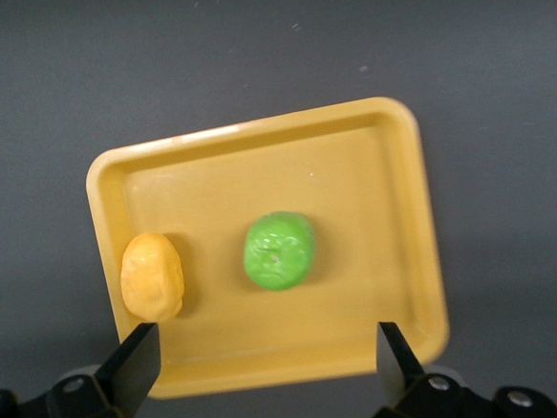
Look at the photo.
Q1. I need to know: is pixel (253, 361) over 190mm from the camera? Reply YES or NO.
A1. YES

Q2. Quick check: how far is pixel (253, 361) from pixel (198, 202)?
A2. Looks like 175mm.

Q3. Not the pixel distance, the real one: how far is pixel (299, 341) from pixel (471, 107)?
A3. Best guess: 291mm.

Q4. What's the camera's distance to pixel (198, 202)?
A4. 383mm from the camera.

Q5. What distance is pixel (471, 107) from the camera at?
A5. About 354mm.

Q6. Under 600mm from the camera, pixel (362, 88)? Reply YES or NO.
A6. YES

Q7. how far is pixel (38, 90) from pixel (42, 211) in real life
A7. Close to 128mm.

